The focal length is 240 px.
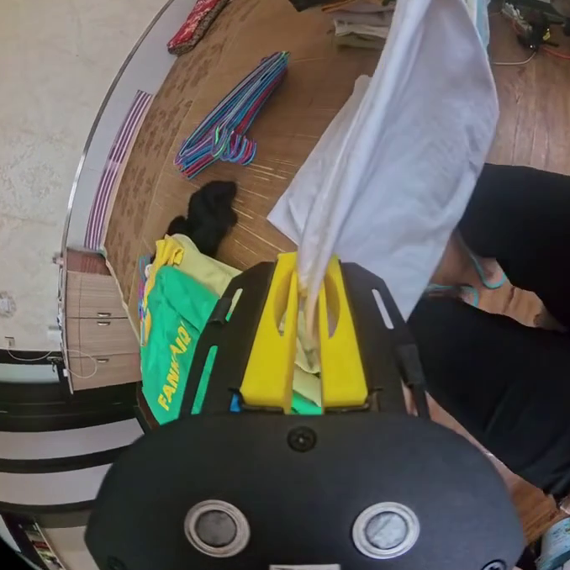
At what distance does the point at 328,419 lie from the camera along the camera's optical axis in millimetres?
54

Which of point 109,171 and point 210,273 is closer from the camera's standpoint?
point 210,273

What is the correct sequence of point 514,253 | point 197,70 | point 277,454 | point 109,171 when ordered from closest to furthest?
point 277,454, point 514,253, point 197,70, point 109,171

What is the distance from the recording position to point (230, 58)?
2.412 feet

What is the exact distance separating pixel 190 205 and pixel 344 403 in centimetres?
72.6

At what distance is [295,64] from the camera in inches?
19.77

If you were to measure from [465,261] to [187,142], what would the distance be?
1.056 meters

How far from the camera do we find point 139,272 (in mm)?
1068

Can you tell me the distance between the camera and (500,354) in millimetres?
232

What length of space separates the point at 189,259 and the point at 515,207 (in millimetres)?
667

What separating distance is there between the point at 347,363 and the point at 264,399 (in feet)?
0.091

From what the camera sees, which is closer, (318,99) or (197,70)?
(318,99)

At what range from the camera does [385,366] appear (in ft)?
0.225

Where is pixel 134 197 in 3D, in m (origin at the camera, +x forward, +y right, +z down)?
(1.228, -0.929, -0.497)

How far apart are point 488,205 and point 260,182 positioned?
486 mm

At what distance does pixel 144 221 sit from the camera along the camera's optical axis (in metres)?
1.069

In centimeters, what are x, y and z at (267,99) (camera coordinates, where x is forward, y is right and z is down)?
(55.8, -6.4, -53.4)

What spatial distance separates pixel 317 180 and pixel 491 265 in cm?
69.6

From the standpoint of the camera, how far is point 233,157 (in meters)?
0.533

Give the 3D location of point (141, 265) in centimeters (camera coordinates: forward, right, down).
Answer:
(94.8, -63.3, -6.9)

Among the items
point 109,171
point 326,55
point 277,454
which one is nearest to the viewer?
point 277,454

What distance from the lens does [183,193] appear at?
80.0cm

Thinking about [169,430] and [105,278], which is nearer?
[169,430]
